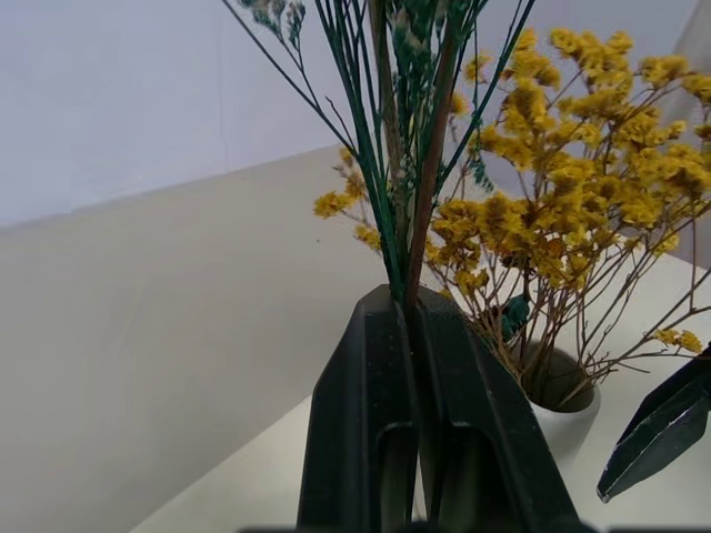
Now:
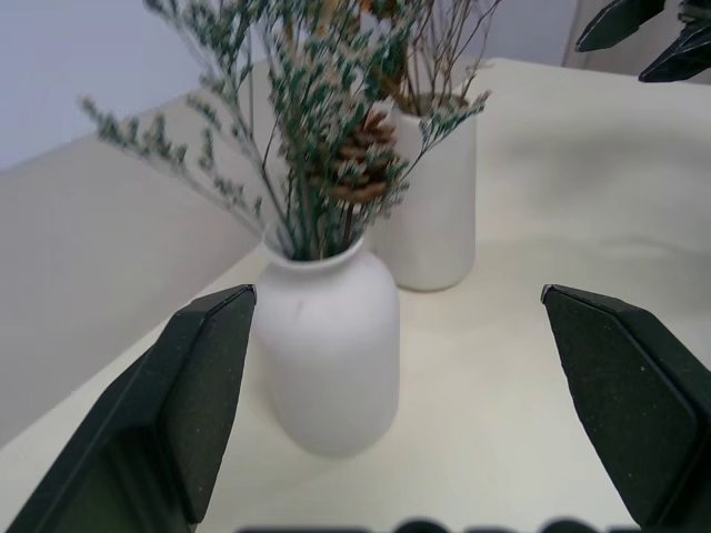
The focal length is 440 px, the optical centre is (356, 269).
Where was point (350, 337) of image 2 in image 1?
out of view
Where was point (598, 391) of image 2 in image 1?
on the gripper
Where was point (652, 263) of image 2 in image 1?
out of view
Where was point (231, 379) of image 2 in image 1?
on the gripper
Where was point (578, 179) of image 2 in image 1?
hidden
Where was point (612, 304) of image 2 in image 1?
on the gripper
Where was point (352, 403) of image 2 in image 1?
out of view
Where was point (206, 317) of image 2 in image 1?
on the gripper
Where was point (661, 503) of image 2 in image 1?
on the gripper
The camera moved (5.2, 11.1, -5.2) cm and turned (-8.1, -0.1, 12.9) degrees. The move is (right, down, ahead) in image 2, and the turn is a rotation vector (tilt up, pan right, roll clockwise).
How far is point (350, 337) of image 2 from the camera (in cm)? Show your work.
Same point in image 1: out of view, so can't triangulate
Depth by eye: about 19.5 cm
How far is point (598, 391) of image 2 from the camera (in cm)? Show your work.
Same point in image 1: it moves with the camera, so can't triangulate
Depth by eye: about 8.2 cm
